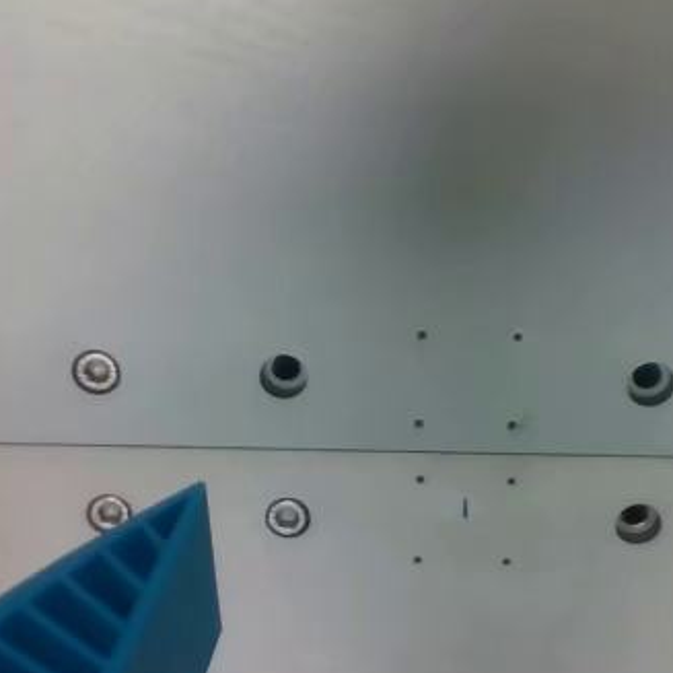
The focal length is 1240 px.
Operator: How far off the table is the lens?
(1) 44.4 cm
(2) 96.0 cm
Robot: 1
